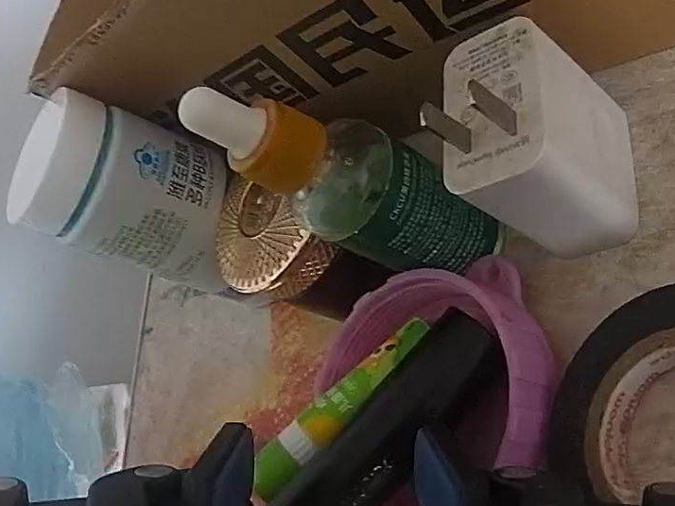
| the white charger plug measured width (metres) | 0.064 |
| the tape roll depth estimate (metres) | 0.142 |
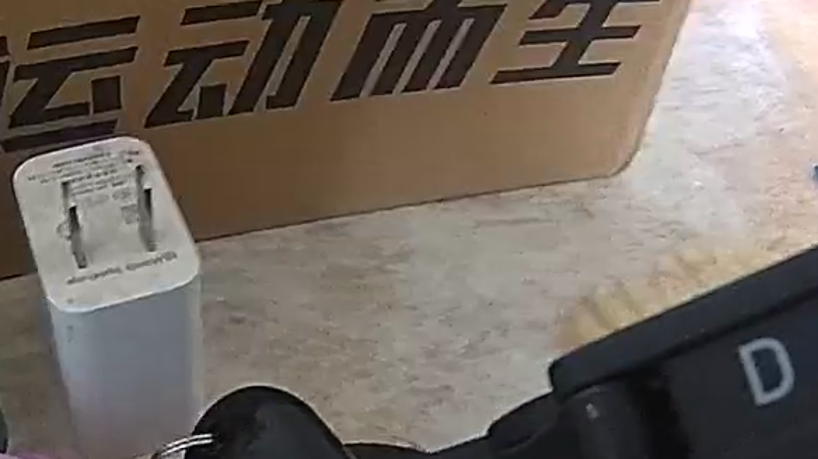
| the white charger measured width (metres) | 0.027 |
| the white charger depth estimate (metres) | 0.183 |
